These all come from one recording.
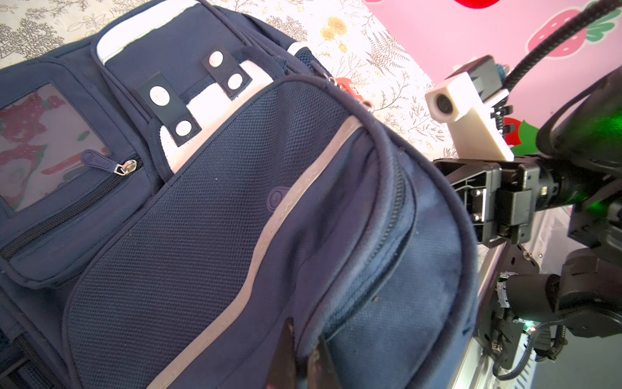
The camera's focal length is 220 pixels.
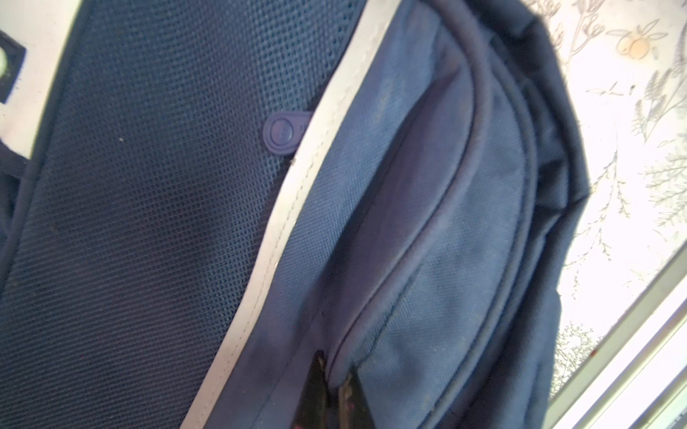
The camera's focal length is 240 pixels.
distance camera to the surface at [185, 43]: 3 in
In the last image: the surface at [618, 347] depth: 6 in
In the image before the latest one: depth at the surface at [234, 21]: 10 in
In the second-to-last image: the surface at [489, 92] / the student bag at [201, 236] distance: 9 in
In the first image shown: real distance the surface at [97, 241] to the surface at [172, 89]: 6 in
